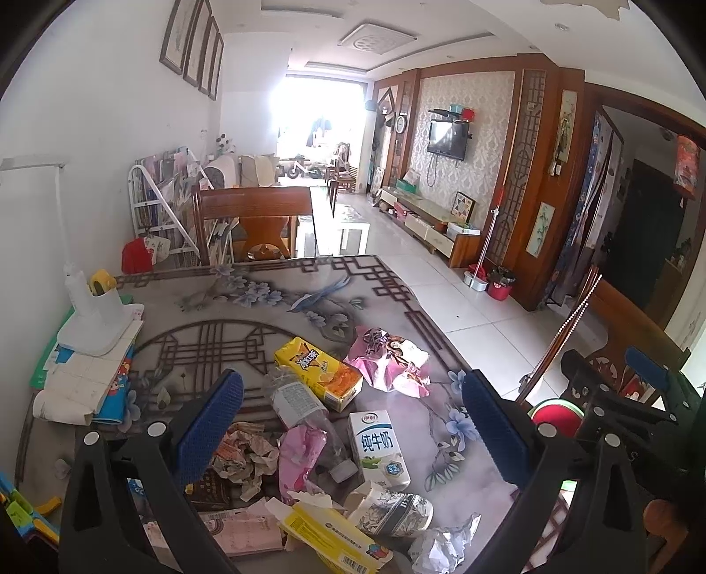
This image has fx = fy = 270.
Work out which of the point at (x=399, y=205) and the point at (x=550, y=253) is closer to the camera. Tell me briefly.
=> Closer: the point at (x=550, y=253)
Which one is deeper in the image, the point at (x=456, y=294) or the point at (x=339, y=173)? Tell me briefly.
=> The more distant is the point at (x=339, y=173).
i need the depth for the point at (x=447, y=276)
Tell me briefly.
=> The point at (x=447, y=276) sits about 2.47 m away.
Tell me the distance between the point at (x=252, y=276) and the point at (x=339, y=173). Tell me briefly.
=> Close to 4.89 m.
Identify the one closer to the camera: the point at (x=252, y=276) or the point at (x=439, y=128). Tell me briefly.
=> It's the point at (x=252, y=276).
Between the point at (x=447, y=276) and the point at (x=439, y=128), how far is it? Tell me briefly.
=> Roughly 1.97 m.
If you measured straight from the point at (x=550, y=253) to the point at (x=456, y=294) with a ruler, what would you get? Tell me briefly.
=> That's roughly 0.94 m.
